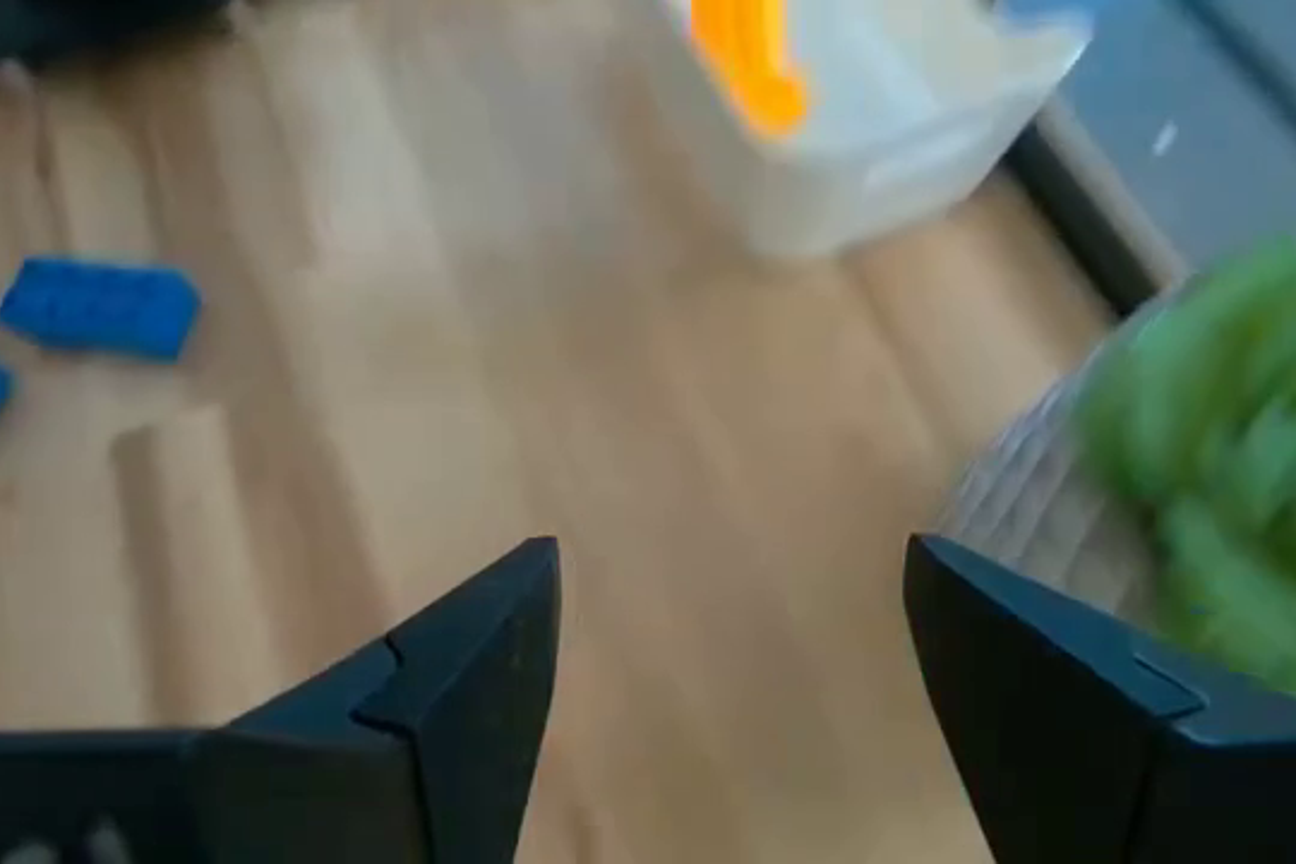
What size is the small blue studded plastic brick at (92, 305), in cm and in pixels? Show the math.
True size ≈ 7.6 cm
Endpoints: (5, 296), (196, 317)
Size in pixels = √((196 − 5)² + (317 − 296)²) = 192 px
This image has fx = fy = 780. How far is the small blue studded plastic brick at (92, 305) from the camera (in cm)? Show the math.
Depth = focal length × true size ÷ size in pixels = 780 × 7.6 ÷ 192 = 30.9 cm
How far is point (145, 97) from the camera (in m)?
0.37
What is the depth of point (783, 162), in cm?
27.6
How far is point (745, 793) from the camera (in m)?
0.27
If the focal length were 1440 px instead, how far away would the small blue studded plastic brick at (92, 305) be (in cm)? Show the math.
Depth = focal length × true size ÷ size in pixels = 1440 × 7.6 ÷ 192 = 57.0 cm
